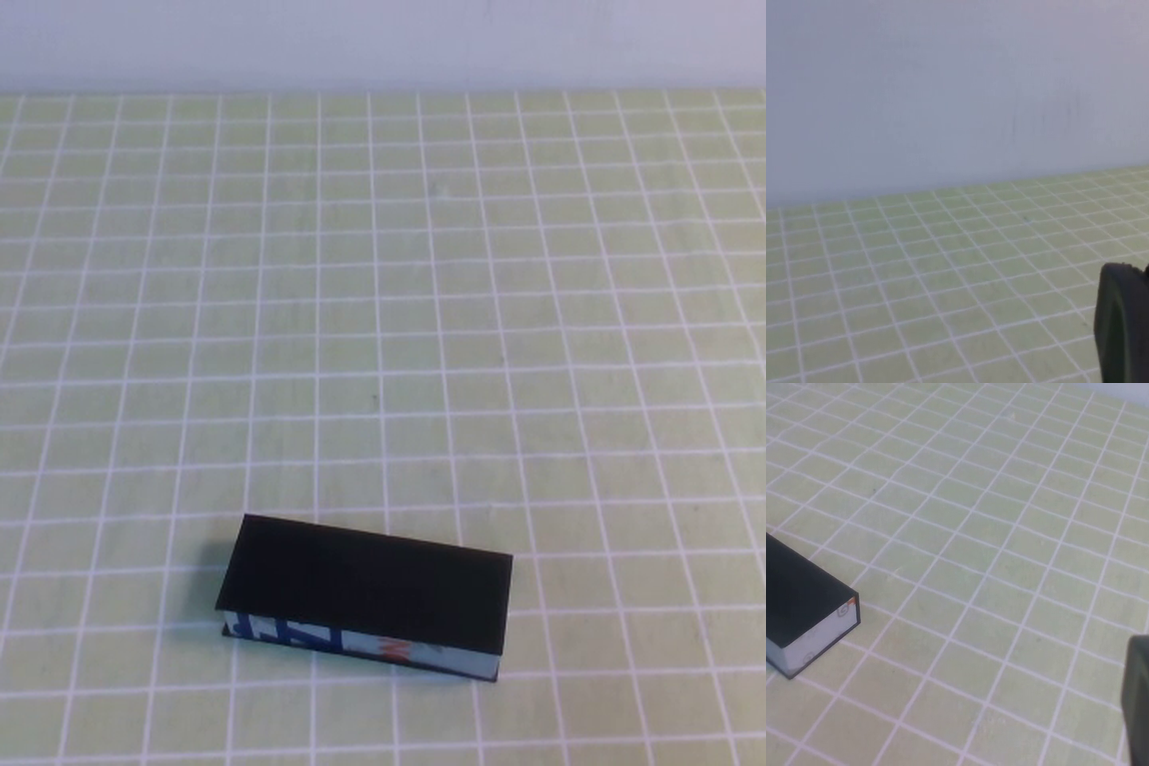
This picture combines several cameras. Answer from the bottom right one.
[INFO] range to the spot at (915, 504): 21.0 inches
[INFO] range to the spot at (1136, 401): 29.0 inches
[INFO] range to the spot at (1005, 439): 25.4 inches
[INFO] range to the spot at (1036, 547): 19.4 inches
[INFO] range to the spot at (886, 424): 25.8 inches
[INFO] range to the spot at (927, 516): 20.5 inches
